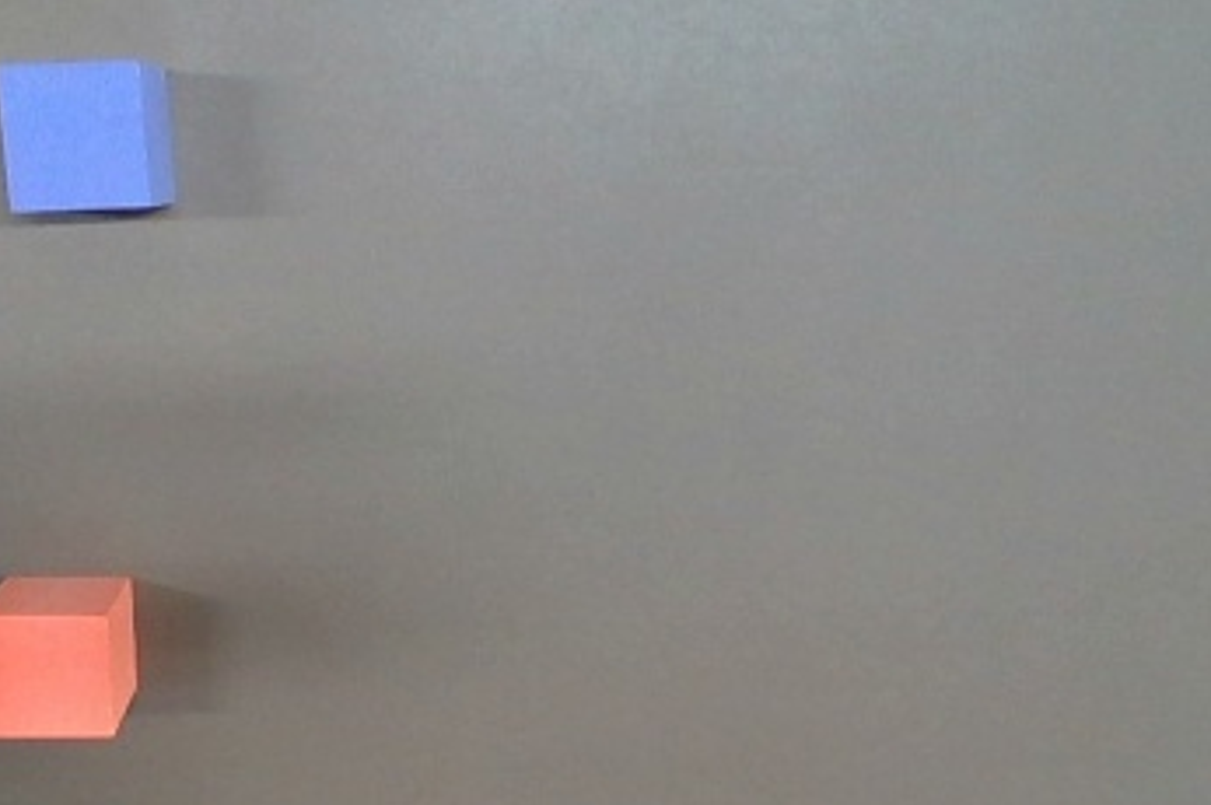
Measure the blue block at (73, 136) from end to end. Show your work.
Physical span ≈ 6.8 cm
Endpoints: (3, 140), (168, 133)
Apparent span = √((168 - 3)² + (140 - 133)²) = 165 px
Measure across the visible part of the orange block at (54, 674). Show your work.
Physical span ≈ 7.6 cm
Endpoints: (54, 579), (54, 736)
Apparent span = 736 - 579 = 157 px
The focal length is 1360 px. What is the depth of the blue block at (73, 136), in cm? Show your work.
Depth = focal length · physical span / apparent span = 1360 · 6.8 / 165 = 56.0 cm
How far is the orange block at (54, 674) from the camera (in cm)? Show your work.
Depth = focal length · physical span / apparent span = 1360 · 7.6 / 157 = 65.8 cm
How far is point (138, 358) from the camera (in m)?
0.645
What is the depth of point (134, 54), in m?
0.610
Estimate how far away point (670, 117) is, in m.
0.619
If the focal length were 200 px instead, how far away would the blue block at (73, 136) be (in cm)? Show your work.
Depth = focal length · physical span / apparent span = 200 · 6.8 / 165 = 8.2 cm
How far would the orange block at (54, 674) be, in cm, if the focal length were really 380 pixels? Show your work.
Depth = focal length · physical span / apparent span = 380 · 7.6 / 157 = 18.4 cm
